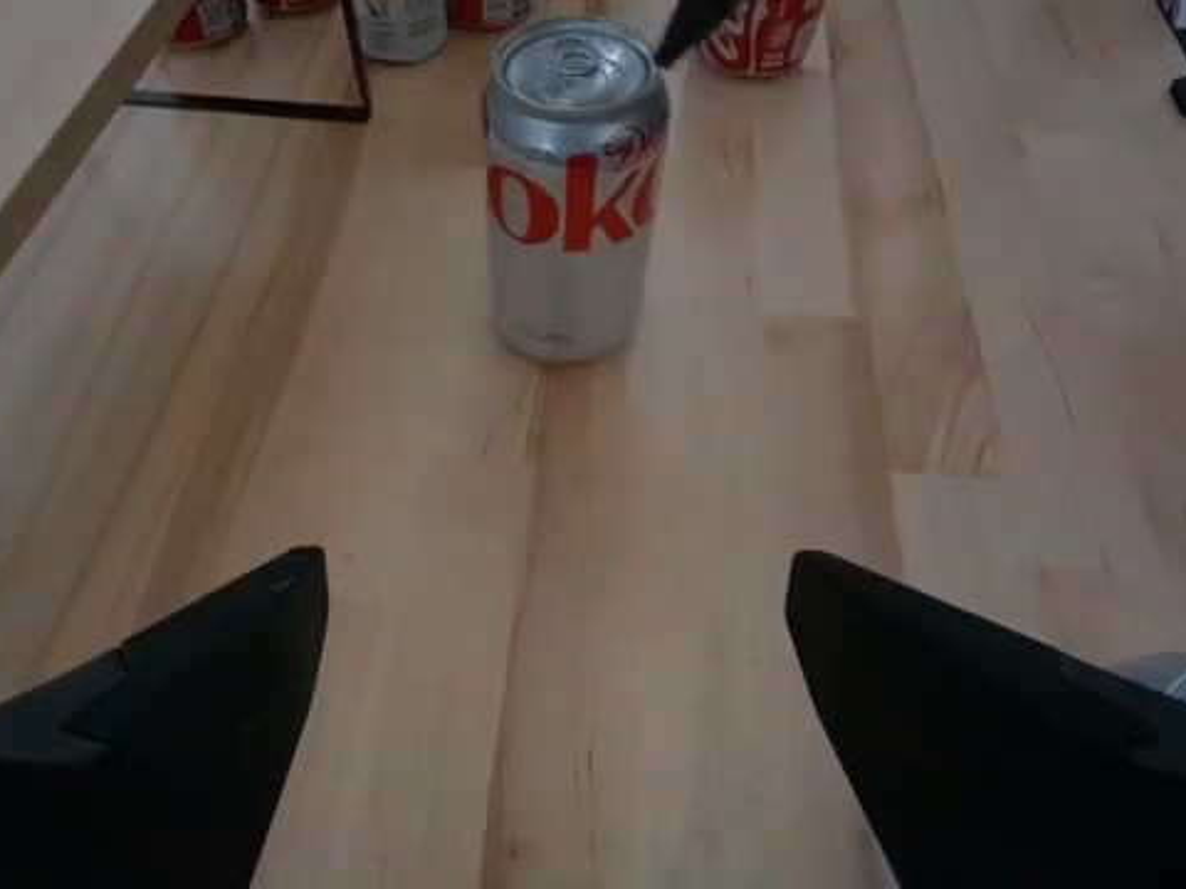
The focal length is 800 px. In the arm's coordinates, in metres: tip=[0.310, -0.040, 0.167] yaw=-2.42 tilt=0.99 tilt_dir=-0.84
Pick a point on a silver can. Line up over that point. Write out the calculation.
Silver can: at (576, 90)
Where the gripper would land: (537, 843)
Error right in the picture ≈ 0.017 m
Error up in the picture ≈ 0.192 m
Picture right, in the arm's axes = (cos(yaw), sin(yaw)) = (cos(-2.42), sin(-2.42)) = (-0.751, -0.661)
Picture up, in the arm's axes = (-sin(yaw), cos(yaw)) = (0.661, -0.751)
Move = error right × picture right + error up × picture up = 0.017 × (-0.751, -0.661) + 0.192 × (0.661, -0.751) = (0.114, -0.155) m
New position = tip + move = (0.310, -0.040) + (0.114, -0.155) = (0.424, -0.195) m
Distance to move = √(0.114² + (-0.155)²) = 0.192 m
Already lined up (within 0.02 m)? 0.192 ≥ 0.02, so no
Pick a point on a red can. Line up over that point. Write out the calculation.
Red can: at (759, 45)
Where the gripper would land: (537, 843)
Error right in the picture ≈ 0.133 m
Error up in the picture ≈ 0.383 m
Picture right, in the arm's axes = (cos(yaw), sin(yaw)) = (cos(-2.42), sin(-2.42)) = (-0.751, -0.661)
Picture up, in the arm's axes = (-sin(yaw), cos(yaw)) = (0.661, -0.751)
Move = error right × picture right + error up × picture up = 0.133 × (-0.751, -0.661) + 0.383 × (0.661, -0.751) = (0.153, -0.376) m
New position = tip + move = (0.310, -0.040) + (0.153, -0.376) = (0.463, -0.416) m
Distance to move = √(0.153² + (-0.376)²) = 0.406 m
Already lined up (within 0.02 m)? 0.406 ≥ 0.02, so no
